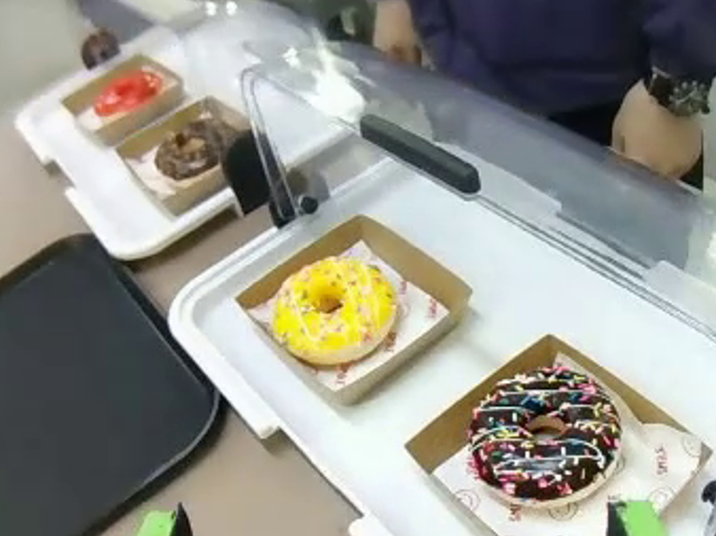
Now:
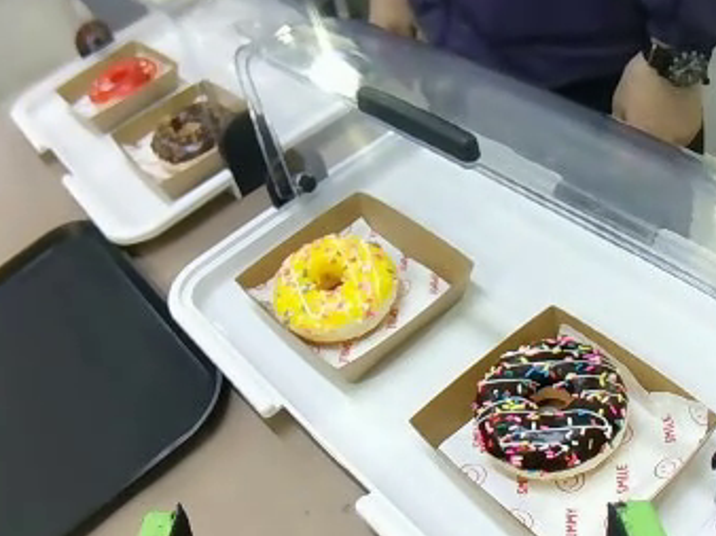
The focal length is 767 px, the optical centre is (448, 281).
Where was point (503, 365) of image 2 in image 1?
[498, 393]
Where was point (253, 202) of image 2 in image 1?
[254, 221]
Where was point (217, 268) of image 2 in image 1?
[217, 286]
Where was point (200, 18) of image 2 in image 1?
[206, 34]
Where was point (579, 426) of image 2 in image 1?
[572, 456]
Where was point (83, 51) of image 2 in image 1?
[89, 63]
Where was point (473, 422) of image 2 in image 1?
[467, 449]
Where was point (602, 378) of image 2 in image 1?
[596, 408]
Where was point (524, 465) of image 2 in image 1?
[517, 492]
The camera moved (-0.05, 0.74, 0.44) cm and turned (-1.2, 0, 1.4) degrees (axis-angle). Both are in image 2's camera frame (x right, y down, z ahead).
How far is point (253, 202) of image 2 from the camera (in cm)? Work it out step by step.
Match in image 1: (254, 221)
Lens distortion: small
With the camera's turn undone = (254, 221) rotated by (1.2, 0, -1.4) degrees = (252, 210)
Shift in y = 210 - 202 = 8 px, too small to triangulate
Depth by eye ≈ 70.2 cm
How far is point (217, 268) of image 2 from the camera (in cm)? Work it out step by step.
Match in image 1: (217, 286)
Lens distortion: small
With the camera's turn undone = (217, 286) rotated by (1.2, 0, -1.4) degrees = (217, 276)
Shift in y = 276 - 268 = 8 px, too small to triangulate
Depth by eye ≈ 61.1 cm
